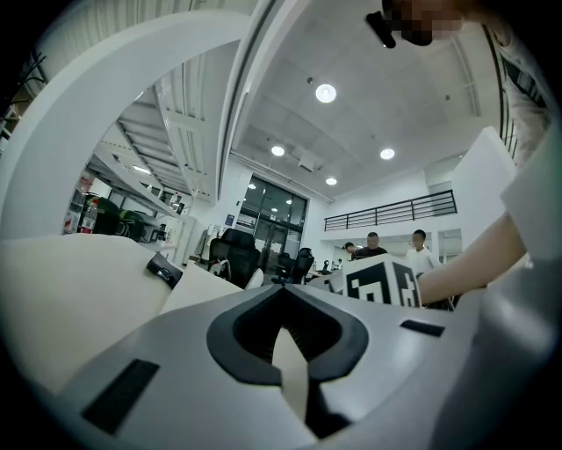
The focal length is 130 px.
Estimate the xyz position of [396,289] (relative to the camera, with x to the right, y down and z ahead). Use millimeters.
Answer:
(97, 58, 83)

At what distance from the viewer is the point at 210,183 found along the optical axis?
323.4cm

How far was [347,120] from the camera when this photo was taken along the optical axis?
390.5cm

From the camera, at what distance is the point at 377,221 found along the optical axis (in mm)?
4817

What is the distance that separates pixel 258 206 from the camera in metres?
6.315

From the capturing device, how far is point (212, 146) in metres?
1.861

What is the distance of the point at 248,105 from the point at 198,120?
2.589 meters

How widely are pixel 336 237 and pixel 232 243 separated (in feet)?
20.260

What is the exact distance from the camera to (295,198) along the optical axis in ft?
24.146

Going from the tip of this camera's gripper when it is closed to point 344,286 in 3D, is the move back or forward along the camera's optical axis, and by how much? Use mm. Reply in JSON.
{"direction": "forward", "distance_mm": 23}

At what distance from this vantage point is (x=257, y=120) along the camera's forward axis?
15.564ft

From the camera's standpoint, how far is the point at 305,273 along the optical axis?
2.221 m

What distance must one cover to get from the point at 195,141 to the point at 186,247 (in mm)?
3916

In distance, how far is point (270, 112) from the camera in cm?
434.3

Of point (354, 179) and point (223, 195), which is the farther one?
point (354, 179)

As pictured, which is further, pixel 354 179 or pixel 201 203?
pixel 354 179

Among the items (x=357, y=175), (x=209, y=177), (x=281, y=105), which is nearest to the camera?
(x=209, y=177)

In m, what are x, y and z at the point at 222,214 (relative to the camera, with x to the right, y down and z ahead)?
(-2.415, -0.221, 5.202)

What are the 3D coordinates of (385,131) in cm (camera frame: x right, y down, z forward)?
(391.5, -335.2, 365.5)

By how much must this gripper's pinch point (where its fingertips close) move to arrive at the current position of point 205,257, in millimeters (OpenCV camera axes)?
(-2951, 1428, 4570)

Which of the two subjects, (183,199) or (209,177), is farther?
(183,199)

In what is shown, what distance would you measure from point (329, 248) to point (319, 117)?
6565 millimetres

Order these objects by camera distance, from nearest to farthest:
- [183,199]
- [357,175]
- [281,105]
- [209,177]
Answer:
[209,177] → [281,105] → [183,199] → [357,175]

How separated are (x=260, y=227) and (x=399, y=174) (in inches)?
266.77

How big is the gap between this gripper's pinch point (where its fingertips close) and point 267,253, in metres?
6.231

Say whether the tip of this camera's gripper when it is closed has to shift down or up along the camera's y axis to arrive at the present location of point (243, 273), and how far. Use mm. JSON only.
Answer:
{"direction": "down", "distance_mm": 475}

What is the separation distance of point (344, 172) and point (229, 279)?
278.31 inches
